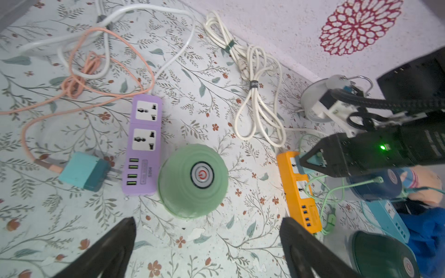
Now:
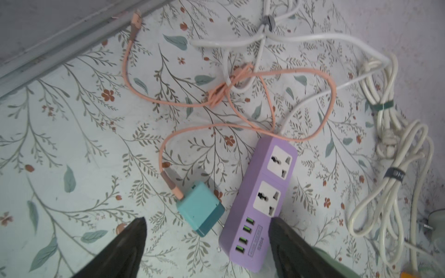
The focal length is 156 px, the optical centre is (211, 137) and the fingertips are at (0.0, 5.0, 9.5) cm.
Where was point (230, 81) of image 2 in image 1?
[76, 71]
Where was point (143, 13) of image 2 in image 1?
out of view
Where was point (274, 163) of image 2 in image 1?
[142, 113]
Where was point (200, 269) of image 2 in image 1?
[113, 220]
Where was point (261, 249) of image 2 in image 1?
[152, 176]
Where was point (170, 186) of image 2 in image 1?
[47, 167]
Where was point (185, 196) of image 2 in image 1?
[64, 168]
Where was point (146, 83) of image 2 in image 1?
out of view
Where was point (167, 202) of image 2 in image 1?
[57, 184]
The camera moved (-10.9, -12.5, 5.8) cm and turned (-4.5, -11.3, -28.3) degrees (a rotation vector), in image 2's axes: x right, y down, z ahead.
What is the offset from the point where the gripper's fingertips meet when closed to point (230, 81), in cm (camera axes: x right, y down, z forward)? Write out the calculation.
In image 1: (76, 71)
Lens distortion: small
Corrected for the turn = (76, 71) rotated by (4.5, 11.3, 28.3) degrees = (161, 19)
Disparity in x = 161 - 230 = -69 px
Pixels from centre = 161 - 211 = -50 px
Depth = (focal length * move right - pixels from centre * move ahead) / disparity = (156 * (-10.9) - (-50) * 5.8) / (-69) = (-1700.4 - (-290)) / (-69) = -1410.4 / (-69) = 20.4 cm
Right of the camera: about 2.4 cm
Down from the camera: about -6.9 cm
From the fingertips = (right, down, depth) - fingertips = (2.4, -6.9, 20.4) - (0.0, 5.0, 9.5) = (2.4, -11.9, 10.9) cm
Is that point where the fingertips would close? no
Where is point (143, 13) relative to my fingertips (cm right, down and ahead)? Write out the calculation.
In image 1: out of view, so can't triangulate
Depth by eye: about 20.7 cm
Right of the camera: about -9.0 cm
Down from the camera: about -15.6 cm
From the fingertips = (right, down, depth) - fingertips = (-9.0, -15.6, 20.7) - (0.0, 5.0, 9.5) = (-9.0, -20.6, 11.2) cm
Is that point where the fingertips would close? no
